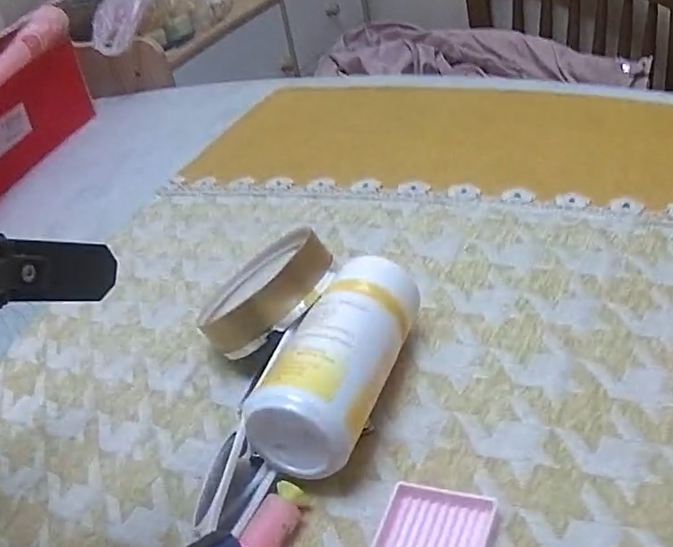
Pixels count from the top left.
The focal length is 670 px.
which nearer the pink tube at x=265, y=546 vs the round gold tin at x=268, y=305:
the pink tube
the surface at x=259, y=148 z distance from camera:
55 cm
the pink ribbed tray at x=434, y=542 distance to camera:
24 cm
